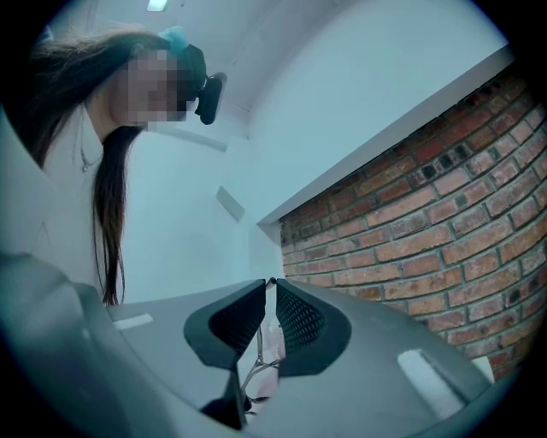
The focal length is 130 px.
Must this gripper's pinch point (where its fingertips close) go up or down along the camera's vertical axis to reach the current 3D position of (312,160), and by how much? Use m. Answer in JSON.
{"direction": "up", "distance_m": 0.273}

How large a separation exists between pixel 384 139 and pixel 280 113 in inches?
28.10

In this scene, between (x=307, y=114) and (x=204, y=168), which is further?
(x=204, y=168)

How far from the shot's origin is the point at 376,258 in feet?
1.145

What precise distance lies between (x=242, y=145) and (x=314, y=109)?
71.9cm

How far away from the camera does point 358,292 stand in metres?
0.364

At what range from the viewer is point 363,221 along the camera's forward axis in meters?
0.415

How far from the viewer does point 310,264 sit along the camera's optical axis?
571mm

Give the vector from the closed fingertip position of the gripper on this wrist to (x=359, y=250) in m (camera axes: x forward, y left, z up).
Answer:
(0.299, -0.309, -0.065)

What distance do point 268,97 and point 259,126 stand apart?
41.7 centimetres

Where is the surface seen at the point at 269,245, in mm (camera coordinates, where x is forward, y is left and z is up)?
(747, 29, -169)

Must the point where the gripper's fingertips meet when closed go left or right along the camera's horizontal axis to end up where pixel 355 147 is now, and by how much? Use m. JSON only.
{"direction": "right", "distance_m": 0.256}

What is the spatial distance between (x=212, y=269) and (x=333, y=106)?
0.958 m

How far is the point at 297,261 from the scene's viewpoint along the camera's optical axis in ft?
2.134

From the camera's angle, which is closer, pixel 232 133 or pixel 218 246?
pixel 218 246

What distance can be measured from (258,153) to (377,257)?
92.0 centimetres

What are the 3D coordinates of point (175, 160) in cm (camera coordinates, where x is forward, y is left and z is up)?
(69.9, 66.1, 38.0)

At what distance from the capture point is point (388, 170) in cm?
36.1

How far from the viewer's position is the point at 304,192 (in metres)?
0.520

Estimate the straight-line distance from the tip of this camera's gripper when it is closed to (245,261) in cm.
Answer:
61.3

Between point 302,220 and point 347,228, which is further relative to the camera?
point 302,220

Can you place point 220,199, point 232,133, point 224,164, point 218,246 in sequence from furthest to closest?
point 232,133 > point 224,164 > point 220,199 > point 218,246

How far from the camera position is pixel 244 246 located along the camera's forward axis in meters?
0.709

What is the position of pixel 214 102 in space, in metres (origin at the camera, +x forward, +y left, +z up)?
(0.177, 0.111, 0.210)

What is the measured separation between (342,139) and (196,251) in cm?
82.0

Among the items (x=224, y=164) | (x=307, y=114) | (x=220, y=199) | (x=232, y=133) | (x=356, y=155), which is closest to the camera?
(x=356, y=155)

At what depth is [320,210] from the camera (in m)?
0.589
